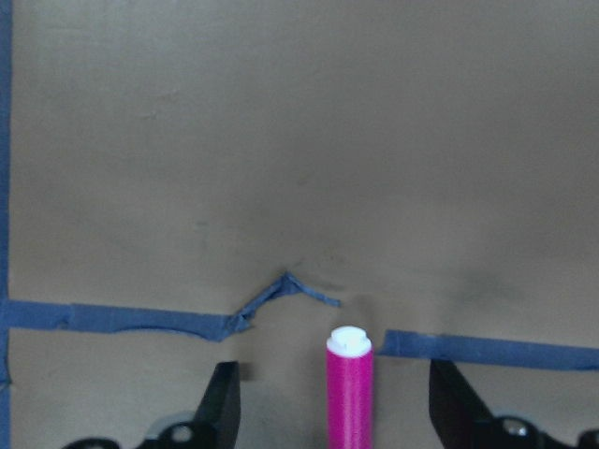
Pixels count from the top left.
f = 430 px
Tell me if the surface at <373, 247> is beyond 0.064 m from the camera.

yes

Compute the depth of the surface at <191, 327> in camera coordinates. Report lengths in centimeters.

15.2 cm

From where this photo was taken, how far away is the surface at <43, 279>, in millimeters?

147 mm

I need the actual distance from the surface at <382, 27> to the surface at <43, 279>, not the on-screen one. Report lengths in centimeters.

14.1 cm

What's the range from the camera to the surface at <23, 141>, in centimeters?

14.0 cm

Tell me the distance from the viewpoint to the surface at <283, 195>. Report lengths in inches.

5.8 in

